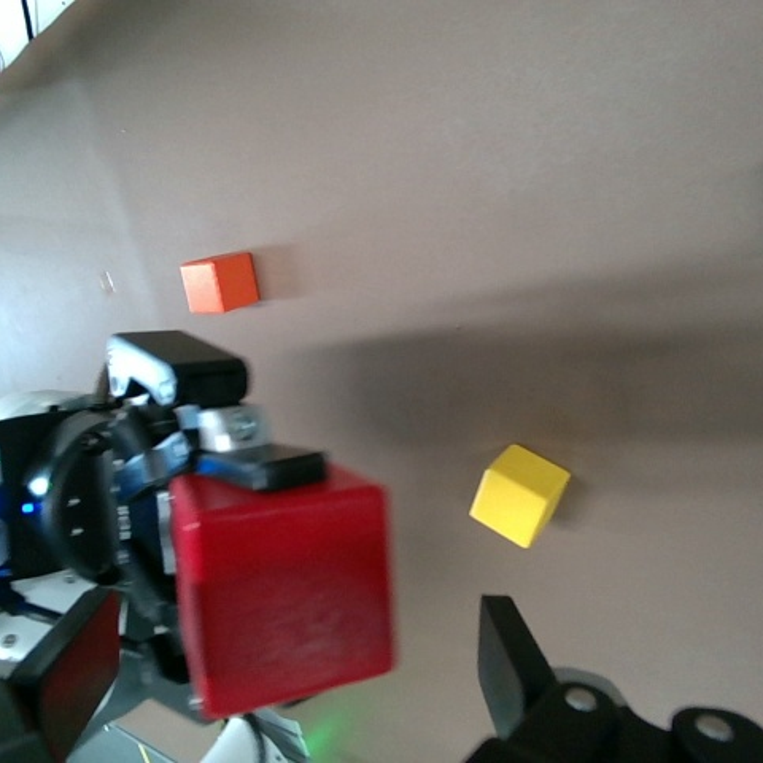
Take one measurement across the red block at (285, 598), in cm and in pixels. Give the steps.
Physical size ≈ 5.7 cm
Edges: (278, 493), (292, 698)
Size in the image = √((292 − 278)² + (698 − 493)²) = 205 px
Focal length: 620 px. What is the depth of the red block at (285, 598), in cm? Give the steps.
Distance = focal length × physical size / size in the image = 620 × 5.7 / 205 = 17.2 cm
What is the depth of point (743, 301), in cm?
36.3
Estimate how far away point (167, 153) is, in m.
0.633
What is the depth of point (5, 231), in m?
0.913
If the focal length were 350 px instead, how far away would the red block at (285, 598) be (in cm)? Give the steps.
Distance = focal length × physical size / size in the image = 350 × 5.7 / 205 = 9.7 cm
